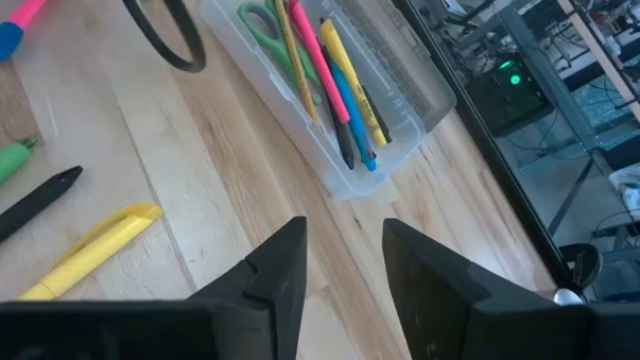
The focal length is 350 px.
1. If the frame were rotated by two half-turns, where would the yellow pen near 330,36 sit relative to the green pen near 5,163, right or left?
right
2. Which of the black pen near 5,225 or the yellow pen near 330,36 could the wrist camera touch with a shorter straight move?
the black pen
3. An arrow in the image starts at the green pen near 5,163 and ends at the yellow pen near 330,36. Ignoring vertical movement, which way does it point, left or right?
right
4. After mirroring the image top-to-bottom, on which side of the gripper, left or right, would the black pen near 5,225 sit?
left
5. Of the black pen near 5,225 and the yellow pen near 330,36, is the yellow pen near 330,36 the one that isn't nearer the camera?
yes
